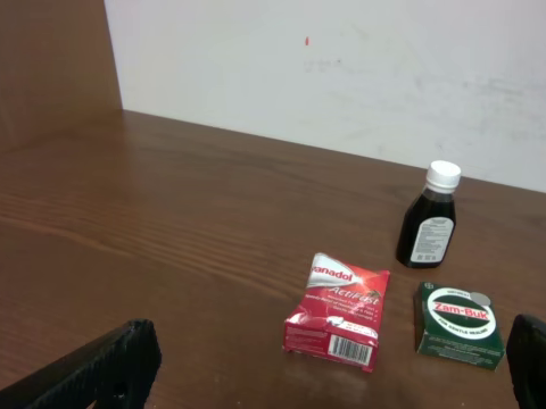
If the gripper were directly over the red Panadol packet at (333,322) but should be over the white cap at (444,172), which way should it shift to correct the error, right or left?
Right.
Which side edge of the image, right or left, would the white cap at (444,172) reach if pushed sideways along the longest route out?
Left.
